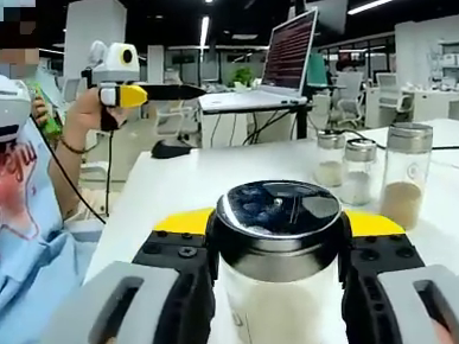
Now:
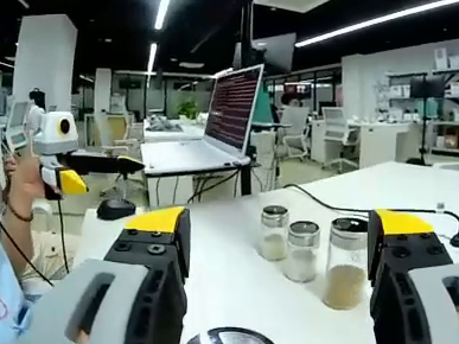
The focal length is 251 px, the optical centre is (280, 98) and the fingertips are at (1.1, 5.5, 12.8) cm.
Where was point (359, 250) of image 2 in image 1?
[419, 156]
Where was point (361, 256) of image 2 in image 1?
[418, 168]
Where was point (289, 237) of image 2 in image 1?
[346, 154]
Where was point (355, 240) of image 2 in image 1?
[415, 138]
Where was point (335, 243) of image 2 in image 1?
[393, 147]
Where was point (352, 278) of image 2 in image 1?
[409, 195]
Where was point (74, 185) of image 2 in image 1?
[134, 95]
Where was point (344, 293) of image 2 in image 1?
[401, 212]
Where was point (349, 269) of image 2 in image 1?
[405, 187]
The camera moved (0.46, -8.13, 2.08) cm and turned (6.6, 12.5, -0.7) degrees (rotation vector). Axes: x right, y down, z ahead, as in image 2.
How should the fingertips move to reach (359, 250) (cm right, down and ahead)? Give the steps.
Same point in image 1: (419, 156)
Lens distortion: too large to triangulate
Estimated depth ~ 23.3 cm
Right of the camera ~ 8.9 cm
Down from the camera ~ 17.0 cm
Offset = (right, down, depth) - fingertips = (8.9, 17.0, 23.3) - (1.1, 5.5, 12.8) = (7.8, 11.5, 10.5) cm
Between the fingers? no
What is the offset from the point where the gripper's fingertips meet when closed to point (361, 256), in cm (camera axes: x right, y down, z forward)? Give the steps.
Same point in image 1: (418, 168)
Lens distortion: too large to triangulate
Estimated depth ~ 23.4 cm
Right of the camera ~ 9.2 cm
Down from the camera ~ 18.0 cm
Offset = (right, down, depth) - fingertips = (9.2, 18.0, 23.4) - (1.1, 5.5, 12.8) = (8.1, 12.5, 10.6) cm
Between the fingers? no
